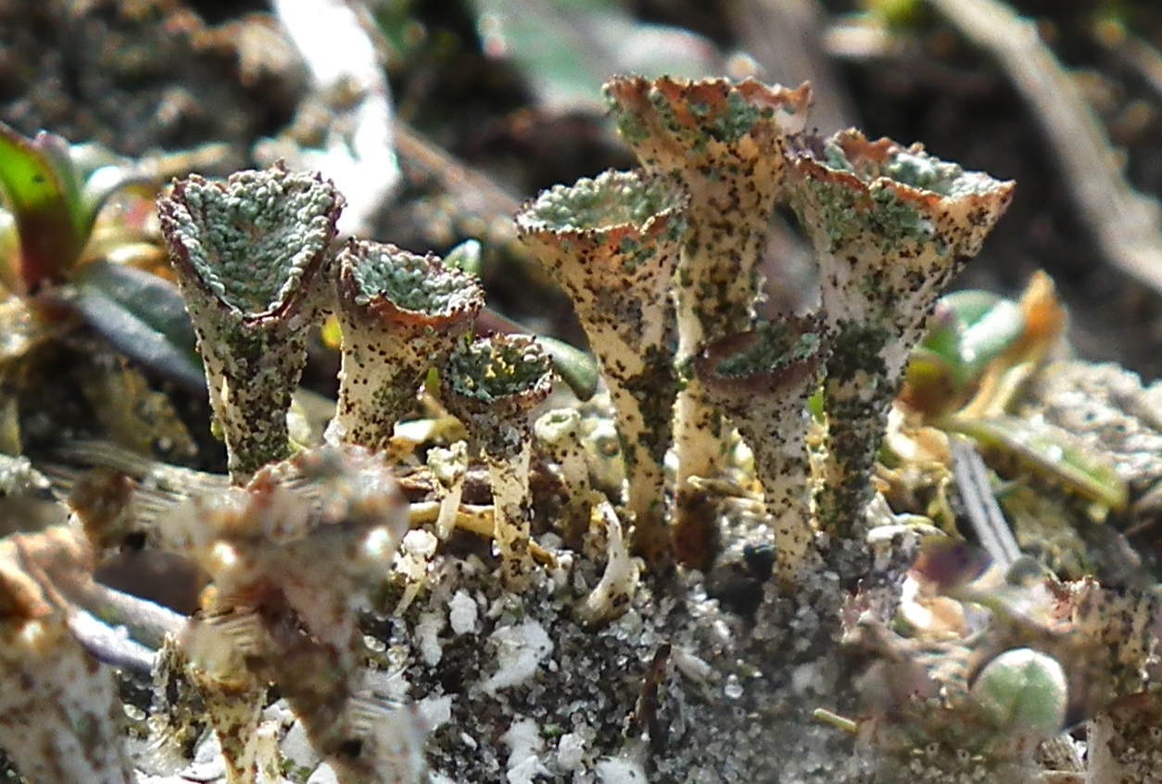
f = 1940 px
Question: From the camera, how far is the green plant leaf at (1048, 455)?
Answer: The green plant leaf at (1048, 455) sits about 7.2 centimeters away.

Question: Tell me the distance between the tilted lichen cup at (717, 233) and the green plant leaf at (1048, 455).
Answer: I'd say 1.8 centimeters.

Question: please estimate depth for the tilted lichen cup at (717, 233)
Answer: The camera is 6.1 centimeters from the tilted lichen cup at (717, 233).

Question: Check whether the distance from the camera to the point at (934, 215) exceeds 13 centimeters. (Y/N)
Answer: N

